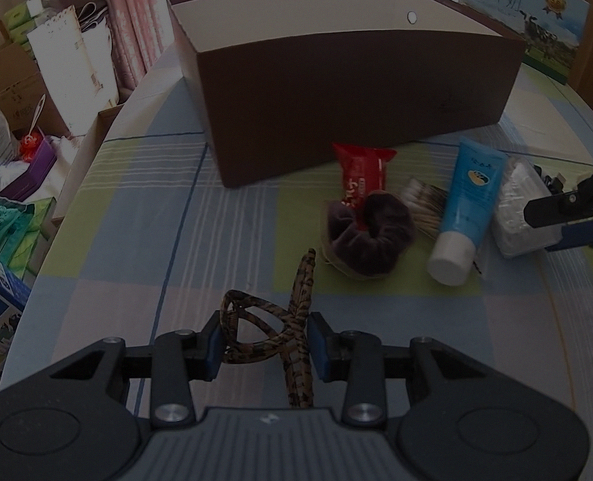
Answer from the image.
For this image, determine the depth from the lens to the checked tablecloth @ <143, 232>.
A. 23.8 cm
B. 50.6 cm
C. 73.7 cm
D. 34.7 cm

A

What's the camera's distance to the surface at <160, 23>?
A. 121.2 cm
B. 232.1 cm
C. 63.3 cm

A

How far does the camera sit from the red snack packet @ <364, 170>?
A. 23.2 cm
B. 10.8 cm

A

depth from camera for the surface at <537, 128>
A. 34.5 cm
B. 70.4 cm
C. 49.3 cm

A

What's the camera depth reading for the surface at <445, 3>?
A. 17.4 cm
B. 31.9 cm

B

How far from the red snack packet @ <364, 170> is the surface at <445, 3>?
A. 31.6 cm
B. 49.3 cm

A

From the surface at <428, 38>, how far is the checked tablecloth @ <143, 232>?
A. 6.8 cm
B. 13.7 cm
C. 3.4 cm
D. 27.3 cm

D

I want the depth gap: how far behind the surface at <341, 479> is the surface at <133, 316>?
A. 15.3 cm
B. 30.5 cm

A

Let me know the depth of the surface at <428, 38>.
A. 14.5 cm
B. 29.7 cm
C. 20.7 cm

C

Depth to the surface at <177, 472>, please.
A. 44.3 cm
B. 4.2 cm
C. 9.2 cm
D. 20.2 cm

B

